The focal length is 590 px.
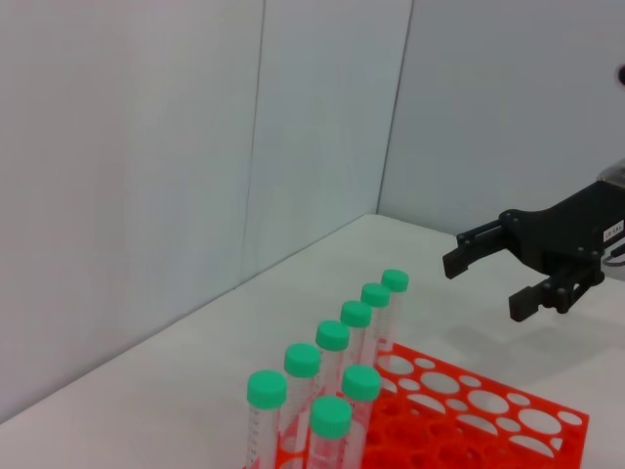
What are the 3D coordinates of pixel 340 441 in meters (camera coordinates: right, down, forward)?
(0.017, 0.102, 0.299)

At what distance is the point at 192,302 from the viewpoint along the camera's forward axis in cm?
60.4

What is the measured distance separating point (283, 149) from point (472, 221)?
1.253 feet

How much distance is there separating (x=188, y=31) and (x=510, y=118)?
0.527m

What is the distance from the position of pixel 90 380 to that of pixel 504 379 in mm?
368

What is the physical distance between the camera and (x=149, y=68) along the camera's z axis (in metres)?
0.457

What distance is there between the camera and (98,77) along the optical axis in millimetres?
419

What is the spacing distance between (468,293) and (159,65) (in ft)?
1.501

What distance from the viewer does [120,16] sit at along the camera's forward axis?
1.374ft

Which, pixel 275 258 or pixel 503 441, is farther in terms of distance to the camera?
pixel 275 258

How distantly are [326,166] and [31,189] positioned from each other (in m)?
0.433

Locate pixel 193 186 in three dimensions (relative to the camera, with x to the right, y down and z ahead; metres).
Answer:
(-0.103, -0.047, 0.547)

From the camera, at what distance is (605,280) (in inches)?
32.32

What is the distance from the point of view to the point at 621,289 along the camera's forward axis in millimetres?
797

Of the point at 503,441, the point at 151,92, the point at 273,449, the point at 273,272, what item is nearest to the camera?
the point at 273,449

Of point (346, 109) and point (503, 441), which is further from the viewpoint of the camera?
point (346, 109)

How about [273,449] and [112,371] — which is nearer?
[273,449]

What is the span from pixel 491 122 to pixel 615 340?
0.349m

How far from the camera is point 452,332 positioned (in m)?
0.633

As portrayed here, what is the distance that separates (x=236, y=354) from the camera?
1.791ft

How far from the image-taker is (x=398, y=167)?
944 mm

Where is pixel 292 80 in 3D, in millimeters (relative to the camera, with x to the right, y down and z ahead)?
(-14, -168, 637)

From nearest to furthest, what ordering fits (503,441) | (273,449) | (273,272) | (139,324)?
1. (273,449)
2. (503,441)
3. (139,324)
4. (273,272)
